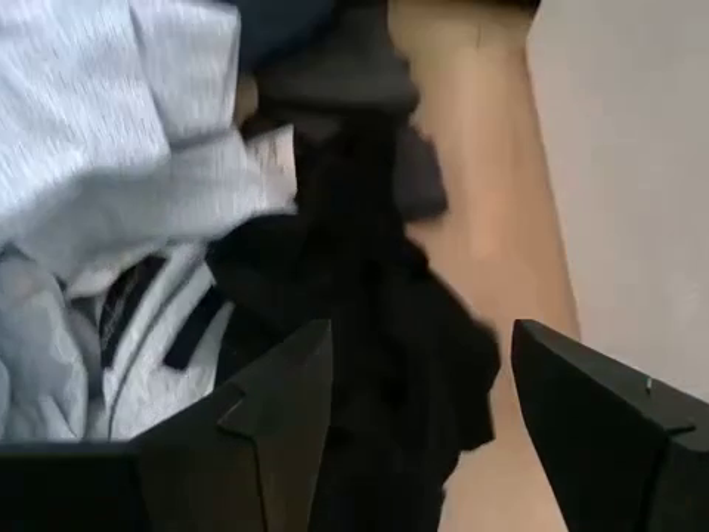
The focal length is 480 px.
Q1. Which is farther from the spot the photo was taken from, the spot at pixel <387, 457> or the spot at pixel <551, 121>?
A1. spot at pixel <551, 121>

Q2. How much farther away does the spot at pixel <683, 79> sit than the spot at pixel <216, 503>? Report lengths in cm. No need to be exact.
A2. 16

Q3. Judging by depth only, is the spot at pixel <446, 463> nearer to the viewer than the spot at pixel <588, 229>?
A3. yes

